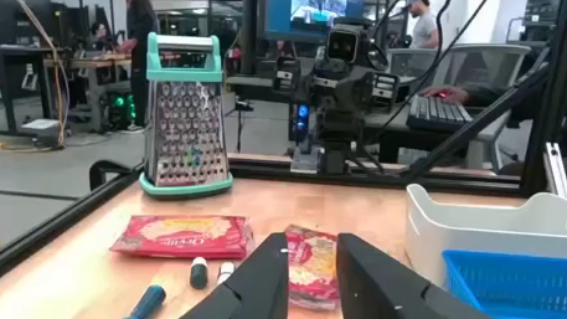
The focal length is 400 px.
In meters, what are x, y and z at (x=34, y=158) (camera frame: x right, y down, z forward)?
(-2.250, -0.011, 3.544)

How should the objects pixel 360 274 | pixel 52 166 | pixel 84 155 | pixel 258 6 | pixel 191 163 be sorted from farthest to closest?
pixel 84 155 > pixel 52 166 > pixel 258 6 > pixel 191 163 > pixel 360 274

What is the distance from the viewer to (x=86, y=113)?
4.707 metres

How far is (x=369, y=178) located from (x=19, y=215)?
2474 millimetres

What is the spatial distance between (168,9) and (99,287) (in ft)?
16.335

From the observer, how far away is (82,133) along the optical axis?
453.3cm

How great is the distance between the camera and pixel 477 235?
1.291ft

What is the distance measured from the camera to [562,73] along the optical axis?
2.249 ft

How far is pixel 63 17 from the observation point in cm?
402.2

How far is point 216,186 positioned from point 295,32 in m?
0.684

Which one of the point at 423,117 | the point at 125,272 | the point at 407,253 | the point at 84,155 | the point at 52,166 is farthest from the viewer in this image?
the point at 84,155

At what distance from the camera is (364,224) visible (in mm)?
601

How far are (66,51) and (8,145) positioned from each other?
1103mm

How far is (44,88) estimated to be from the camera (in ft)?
13.989

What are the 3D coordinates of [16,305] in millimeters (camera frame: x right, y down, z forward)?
(-260, 142, 375)

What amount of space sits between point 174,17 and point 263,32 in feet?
13.581

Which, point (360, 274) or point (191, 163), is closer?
point (360, 274)

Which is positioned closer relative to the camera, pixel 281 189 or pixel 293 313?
pixel 293 313

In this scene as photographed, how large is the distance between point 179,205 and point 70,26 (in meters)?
4.315

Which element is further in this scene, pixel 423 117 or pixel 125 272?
pixel 423 117

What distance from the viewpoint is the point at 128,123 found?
472.3cm

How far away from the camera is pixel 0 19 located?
11.961 feet

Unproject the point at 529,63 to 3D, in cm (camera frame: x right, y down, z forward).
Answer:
(107.5, -41.7, 179.2)
